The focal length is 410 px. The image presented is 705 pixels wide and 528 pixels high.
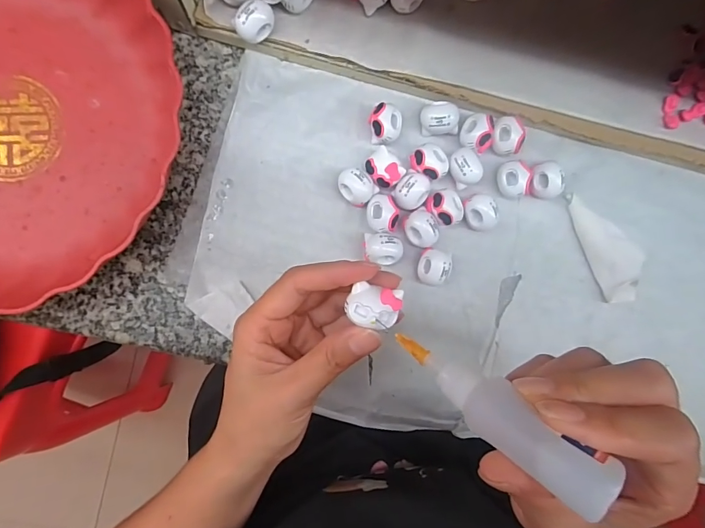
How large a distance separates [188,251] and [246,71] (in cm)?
12.8

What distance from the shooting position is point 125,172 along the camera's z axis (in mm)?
279

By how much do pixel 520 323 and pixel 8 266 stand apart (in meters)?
0.345

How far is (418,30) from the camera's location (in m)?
0.280

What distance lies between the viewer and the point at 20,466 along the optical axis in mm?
928

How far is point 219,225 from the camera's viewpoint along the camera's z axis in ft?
0.913

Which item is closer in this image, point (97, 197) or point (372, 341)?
point (372, 341)

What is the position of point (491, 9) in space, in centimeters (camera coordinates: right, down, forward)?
(9.6, -17.5, 28.5)

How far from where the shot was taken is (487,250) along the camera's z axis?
296 mm

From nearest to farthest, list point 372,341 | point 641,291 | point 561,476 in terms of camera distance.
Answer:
point 561,476, point 372,341, point 641,291

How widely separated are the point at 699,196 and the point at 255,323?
323 mm

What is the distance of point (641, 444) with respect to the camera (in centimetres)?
13.0

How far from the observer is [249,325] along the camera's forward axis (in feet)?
0.659

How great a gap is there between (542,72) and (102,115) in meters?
0.302

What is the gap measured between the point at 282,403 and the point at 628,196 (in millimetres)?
277

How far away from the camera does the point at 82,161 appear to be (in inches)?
10.94

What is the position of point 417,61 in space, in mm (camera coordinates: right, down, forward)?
(43, -136, 278)

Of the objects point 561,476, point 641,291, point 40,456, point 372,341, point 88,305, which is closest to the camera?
point 561,476

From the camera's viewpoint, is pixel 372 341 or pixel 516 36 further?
pixel 516 36

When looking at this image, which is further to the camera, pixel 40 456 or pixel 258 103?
pixel 40 456

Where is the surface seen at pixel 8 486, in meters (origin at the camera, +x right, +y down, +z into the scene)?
(-0.763, 0.493, 0.911)

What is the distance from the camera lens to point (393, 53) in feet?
0.906

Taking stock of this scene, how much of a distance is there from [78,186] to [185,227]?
2.96 inches
